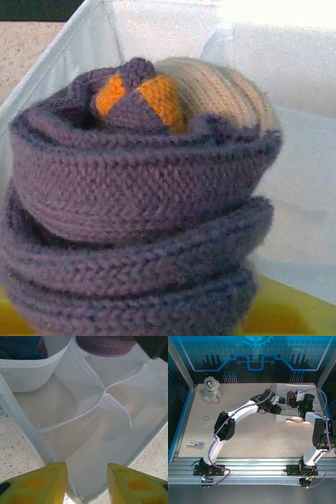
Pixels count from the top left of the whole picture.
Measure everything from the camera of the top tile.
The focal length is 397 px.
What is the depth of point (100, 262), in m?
0.050
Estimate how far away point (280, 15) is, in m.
0.240
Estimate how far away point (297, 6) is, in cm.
23.6
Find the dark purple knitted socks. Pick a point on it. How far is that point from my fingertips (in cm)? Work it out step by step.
Where the fingertips would meet: at (141, 283), depth ≈ 9.3 cm
Dark purple knitted socks: at (134, 234), depth ≈ 5.3 cm
Forward = object depth - fingertip depth = 5.3 - 9.3 = -4.0 cm
Right of the fingertips ≈ -0.2 cm
Down from the fingertips ≈ -2.2 cm
Straight-line distance = sqrt(forward^2 + right^2 + down^2) = sqrt((-4.0)^2 + (-0.2)^2 + (-2.2)^2) = 4.6 cm
